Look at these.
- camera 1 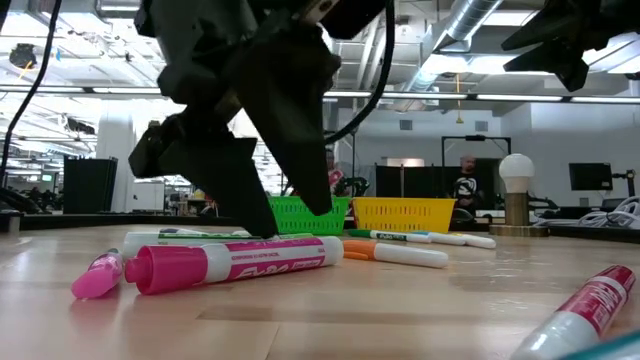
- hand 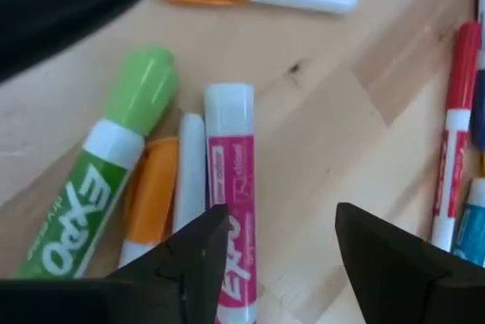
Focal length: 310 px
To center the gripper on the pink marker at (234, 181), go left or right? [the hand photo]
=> Left
